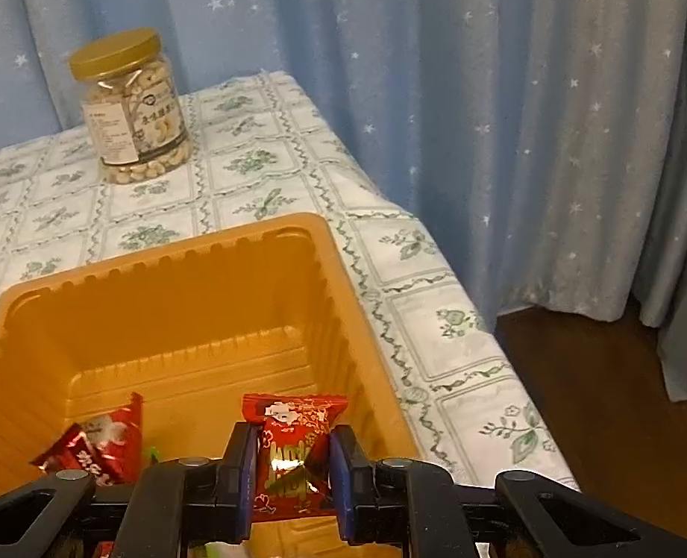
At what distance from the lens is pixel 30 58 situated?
2.090ft

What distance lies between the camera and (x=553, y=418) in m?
1.150

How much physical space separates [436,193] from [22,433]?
0.870 m

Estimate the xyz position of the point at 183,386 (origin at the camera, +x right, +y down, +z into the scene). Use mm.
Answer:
(-96, 64, 324)

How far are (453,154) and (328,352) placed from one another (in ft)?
2.376

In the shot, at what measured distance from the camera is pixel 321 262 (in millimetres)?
301

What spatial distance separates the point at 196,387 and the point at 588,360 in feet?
3.819

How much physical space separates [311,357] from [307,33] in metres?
0.635

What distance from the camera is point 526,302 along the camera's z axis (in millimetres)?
1361

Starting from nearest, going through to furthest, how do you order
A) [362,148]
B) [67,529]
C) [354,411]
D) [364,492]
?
[67,529], [364,492], [354,411], [362,148]

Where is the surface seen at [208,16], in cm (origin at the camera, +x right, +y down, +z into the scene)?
(-17.8, -36.4, 69.7)

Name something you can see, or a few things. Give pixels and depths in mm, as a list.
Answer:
- red wrapped snack [295, 453]: 136 mm

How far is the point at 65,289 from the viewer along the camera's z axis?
1.023 feet

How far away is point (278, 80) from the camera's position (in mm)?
712

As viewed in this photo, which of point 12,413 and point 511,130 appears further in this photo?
point 511,130

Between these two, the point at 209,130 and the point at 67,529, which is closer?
the point at 67,529

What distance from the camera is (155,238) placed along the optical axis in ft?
1.453

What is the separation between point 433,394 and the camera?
0.996 feet
